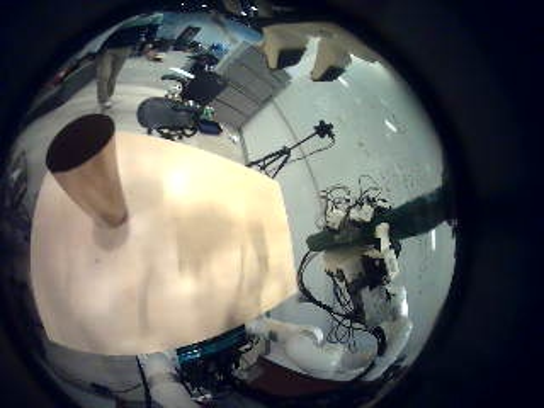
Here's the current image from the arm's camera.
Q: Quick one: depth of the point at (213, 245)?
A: 0.454 m
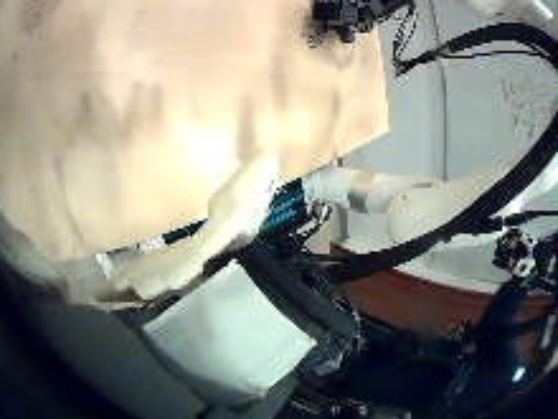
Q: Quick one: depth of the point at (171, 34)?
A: 0.178 m
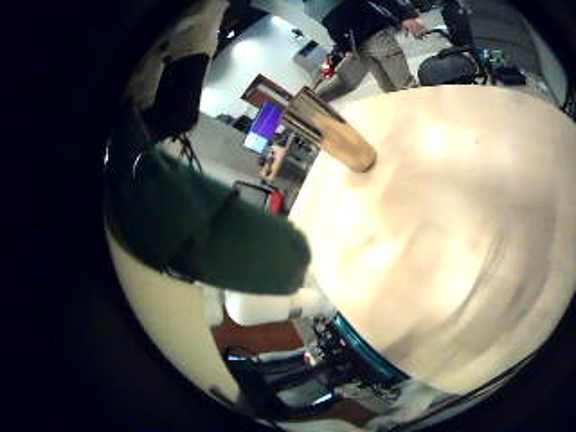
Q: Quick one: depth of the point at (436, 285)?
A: 0.191 m
